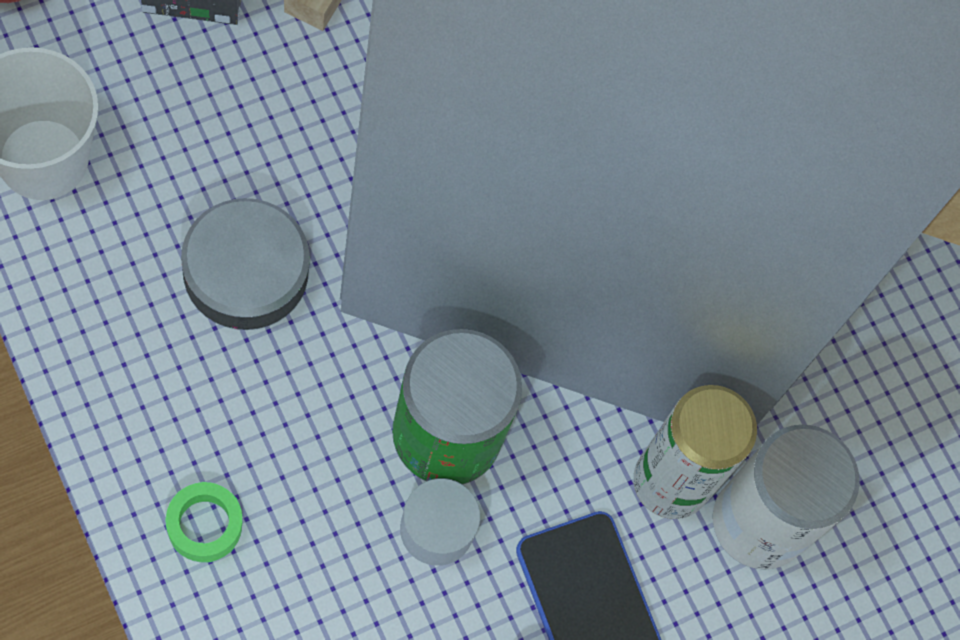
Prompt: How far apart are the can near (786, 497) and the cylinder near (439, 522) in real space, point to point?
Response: Around 221 millimeters

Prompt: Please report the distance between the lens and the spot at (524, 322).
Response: Around 1196 millimeters

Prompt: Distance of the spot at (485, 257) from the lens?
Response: Around 1121 millimeters

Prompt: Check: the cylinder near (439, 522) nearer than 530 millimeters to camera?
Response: No

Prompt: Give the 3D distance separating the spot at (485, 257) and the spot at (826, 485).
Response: Around 251 millimeters

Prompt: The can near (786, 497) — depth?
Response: Around 1144 millimeters

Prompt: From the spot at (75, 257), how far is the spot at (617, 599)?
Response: Around 430 millimeters

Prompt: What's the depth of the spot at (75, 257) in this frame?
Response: Around 1276 millimeters

